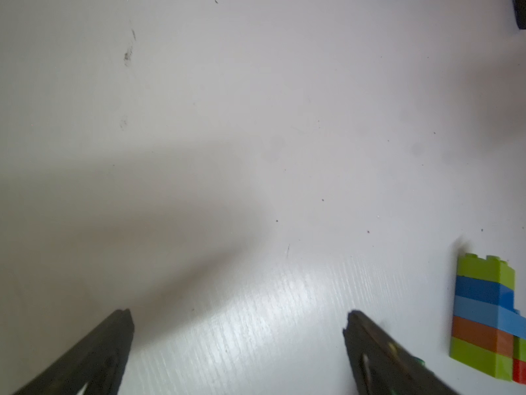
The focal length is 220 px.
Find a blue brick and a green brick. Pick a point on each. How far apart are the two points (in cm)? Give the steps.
Blue brick: at (479, 311), depth: about 21.1 cm
Green brick: at (490, 269), depth: about 21.4 cm
Difference in the image plane: about 4.0 cm
Depth difference = 21.4 - 21.1 = 0.3 cm
Straight-line distance = sqrt(difference in the image plane^2 + depth difference^2) = sqrt(4.0^2 + 0.3^2) = 4.0 cm
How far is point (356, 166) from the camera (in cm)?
18.4
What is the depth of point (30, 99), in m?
0.104
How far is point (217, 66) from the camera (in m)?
0.142
